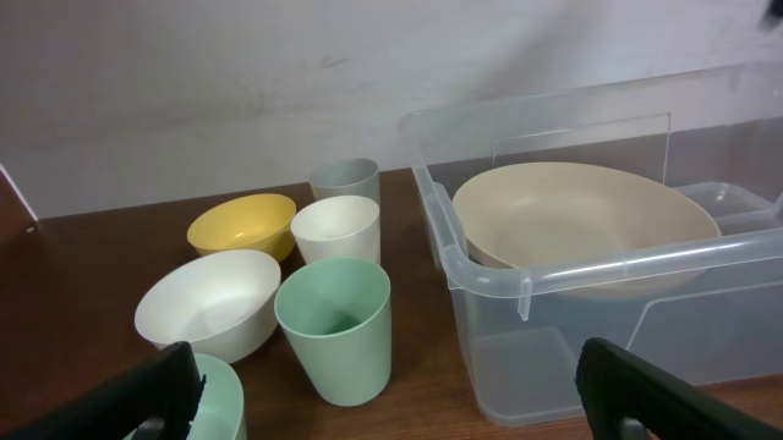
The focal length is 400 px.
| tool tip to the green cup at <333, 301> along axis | 6.6 inches |
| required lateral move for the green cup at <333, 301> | Left |
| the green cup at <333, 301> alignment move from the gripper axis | Left by 1.7 inches, down by 4.4 inches |
